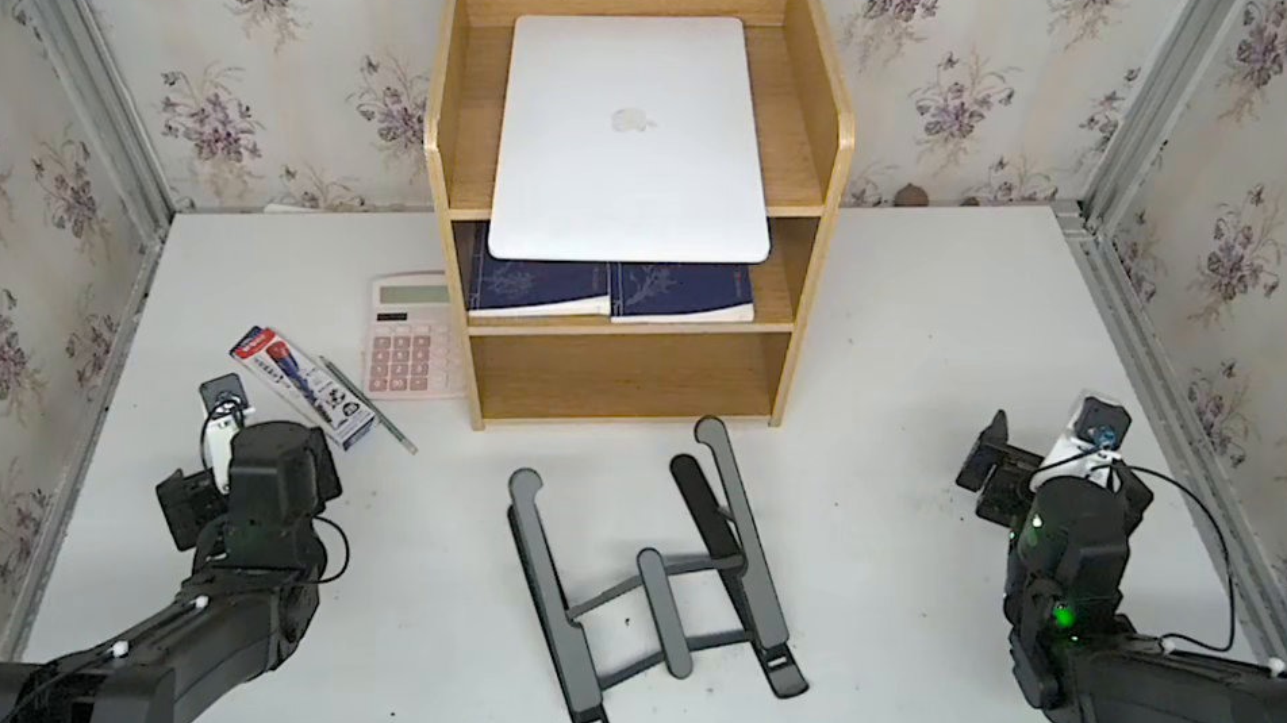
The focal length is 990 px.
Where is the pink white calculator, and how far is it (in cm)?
(411, 337), 108.1 cm
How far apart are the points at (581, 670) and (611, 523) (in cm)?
15.7
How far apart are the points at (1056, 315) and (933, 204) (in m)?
0.21
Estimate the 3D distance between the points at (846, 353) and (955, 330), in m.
0.13
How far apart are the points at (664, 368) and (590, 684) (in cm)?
35.1
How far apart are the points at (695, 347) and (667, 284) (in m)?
0.17
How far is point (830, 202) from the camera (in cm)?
78.0
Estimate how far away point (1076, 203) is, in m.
1.28
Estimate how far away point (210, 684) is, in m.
0.56
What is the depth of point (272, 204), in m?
1.25
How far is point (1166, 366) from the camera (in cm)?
115.0
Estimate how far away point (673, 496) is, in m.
0.99
